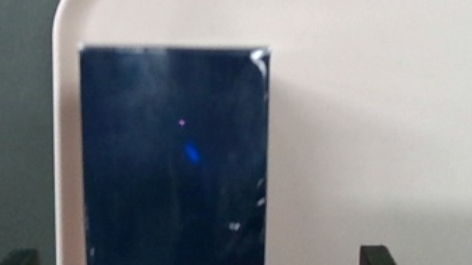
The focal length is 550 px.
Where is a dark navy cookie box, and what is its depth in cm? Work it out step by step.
Location: (174, 205)
Endpoints: (84, 211), (264, 214)
Size in the image = sqrt((264 - 84)**2 + (214 - 211)**2) = 180 px
Actual size ~ 5.9 cm
Distance = focal length * actual size / size in the image = 550 * 5.9 / 180 = 18.0 cm
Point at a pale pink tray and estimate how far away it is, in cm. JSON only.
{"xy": [457, 122], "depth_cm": 24.5}
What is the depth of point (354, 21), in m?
0.249
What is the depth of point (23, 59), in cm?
25.0
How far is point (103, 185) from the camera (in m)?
0.178
